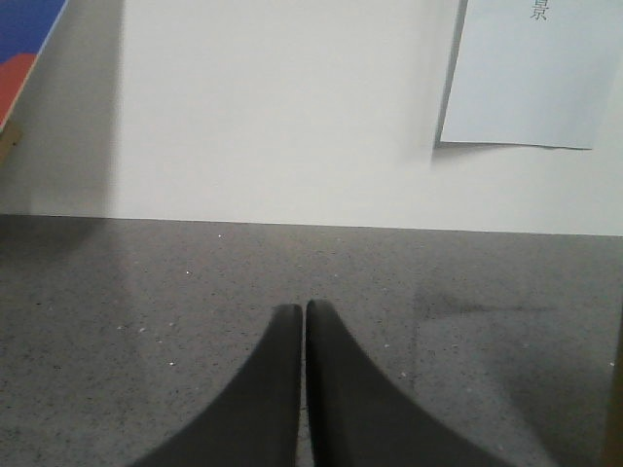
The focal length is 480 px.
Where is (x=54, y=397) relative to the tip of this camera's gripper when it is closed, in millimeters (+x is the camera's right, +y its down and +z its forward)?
(-149, 80, 171)

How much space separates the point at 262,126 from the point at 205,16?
142 mm

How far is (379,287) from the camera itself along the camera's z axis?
456 mm

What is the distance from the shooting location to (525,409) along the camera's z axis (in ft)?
1.000

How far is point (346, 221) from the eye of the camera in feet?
2.096

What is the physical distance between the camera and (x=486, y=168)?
2.044 feet

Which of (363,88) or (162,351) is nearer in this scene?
(162,351)

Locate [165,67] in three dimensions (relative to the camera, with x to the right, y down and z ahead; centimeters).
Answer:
(-16.1, -17.2, 57.1)

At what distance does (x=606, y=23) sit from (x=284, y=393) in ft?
2.120

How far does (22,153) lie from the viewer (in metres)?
0.587

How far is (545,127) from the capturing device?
1.976 feet

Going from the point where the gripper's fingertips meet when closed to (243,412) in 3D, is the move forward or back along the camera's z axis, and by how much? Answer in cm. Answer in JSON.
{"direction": "back", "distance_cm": 4.8}

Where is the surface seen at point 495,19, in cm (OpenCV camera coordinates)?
(22.2, -22.3, 56.2)

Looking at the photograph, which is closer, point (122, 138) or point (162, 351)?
point (162, 351)

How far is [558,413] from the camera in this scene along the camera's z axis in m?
0.303

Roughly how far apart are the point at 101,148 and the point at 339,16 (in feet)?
1.071

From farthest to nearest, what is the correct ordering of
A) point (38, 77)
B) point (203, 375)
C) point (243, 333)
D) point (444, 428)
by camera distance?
point (38, 77), point (243, 333), point (203, 375), point (444, 428)

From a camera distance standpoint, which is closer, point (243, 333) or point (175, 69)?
point (243, 333)

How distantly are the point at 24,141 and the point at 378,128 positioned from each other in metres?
0.429

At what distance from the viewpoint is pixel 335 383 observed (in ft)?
0.265

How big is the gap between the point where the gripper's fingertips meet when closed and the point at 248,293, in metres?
0.314

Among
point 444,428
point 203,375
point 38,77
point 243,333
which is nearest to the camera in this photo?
point 444,428

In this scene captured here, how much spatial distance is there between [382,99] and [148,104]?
28.4 cm

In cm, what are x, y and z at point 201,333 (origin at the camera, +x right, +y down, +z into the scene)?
(-7.6, 9.0, 36.6)

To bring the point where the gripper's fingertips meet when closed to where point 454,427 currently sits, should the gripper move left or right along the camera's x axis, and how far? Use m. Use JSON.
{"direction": "right", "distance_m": 0.087}

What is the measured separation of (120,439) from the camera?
10.28 inches

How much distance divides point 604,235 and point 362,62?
1.294 ft
